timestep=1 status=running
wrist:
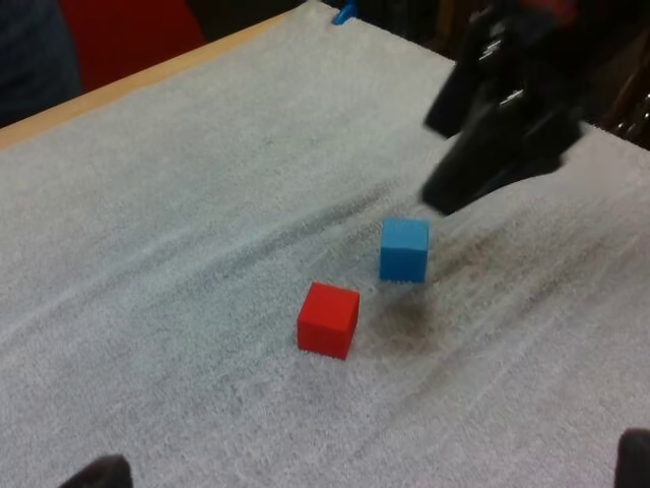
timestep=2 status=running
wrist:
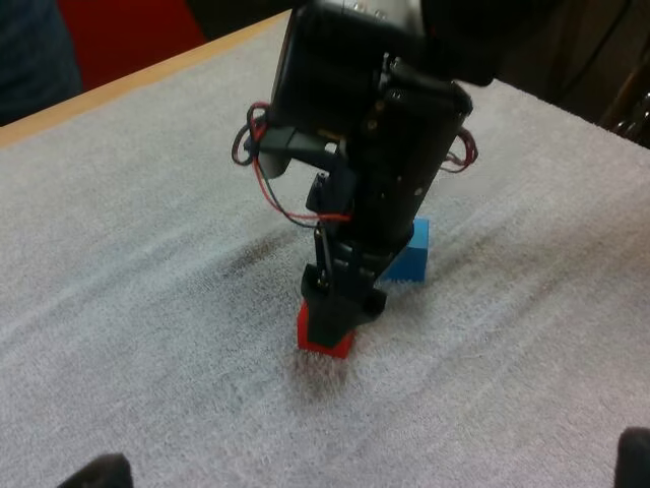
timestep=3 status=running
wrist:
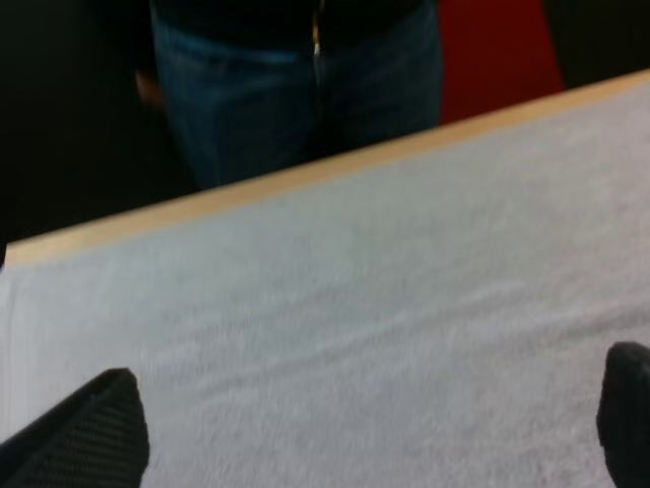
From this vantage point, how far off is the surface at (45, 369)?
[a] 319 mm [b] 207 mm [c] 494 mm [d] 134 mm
c
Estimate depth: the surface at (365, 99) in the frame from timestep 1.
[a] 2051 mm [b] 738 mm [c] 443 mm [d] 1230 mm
b
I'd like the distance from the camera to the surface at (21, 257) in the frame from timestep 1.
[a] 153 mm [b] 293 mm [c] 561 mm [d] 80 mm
c
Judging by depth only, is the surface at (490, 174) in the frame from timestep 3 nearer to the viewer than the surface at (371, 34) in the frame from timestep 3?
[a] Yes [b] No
a
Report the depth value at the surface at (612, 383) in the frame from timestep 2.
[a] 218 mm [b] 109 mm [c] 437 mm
c
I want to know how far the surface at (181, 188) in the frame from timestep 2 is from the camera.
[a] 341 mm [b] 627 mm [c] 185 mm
b
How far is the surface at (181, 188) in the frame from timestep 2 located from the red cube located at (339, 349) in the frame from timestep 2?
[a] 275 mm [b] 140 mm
a
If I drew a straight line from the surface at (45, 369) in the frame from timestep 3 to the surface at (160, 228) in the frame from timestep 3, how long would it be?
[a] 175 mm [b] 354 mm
a
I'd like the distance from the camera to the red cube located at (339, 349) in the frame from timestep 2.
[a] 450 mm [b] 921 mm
a
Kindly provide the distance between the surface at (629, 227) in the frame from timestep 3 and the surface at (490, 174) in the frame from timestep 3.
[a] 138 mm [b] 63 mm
a
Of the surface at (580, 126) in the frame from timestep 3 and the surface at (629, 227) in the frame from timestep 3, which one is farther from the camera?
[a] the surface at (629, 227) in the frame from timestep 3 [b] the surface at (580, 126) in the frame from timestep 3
b
